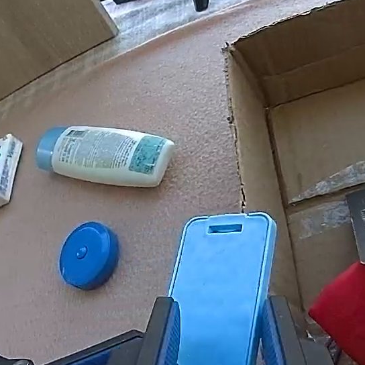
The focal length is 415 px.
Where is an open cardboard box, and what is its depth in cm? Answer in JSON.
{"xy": [244, 138], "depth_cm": 21.2}
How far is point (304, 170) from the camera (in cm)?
24.6
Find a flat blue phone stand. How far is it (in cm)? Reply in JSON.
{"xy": [220, 281], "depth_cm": 13.6}
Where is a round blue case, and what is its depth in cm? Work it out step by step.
Pixel: (87, 255)
Edge pixels: (75, 288), (103, 224)
Span in the image = sqrt((103 - 75)**2 + (288 - 224)**2) = 70 px
Actual span ~ 5.0 cm
Depth = focal length * actual span / span in the image = 415 * 5.0 / 70 = 29.6 cm
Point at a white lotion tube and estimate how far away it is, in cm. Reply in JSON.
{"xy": [109, 155], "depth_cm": 30.1}
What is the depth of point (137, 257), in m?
0.279
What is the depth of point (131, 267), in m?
0.278
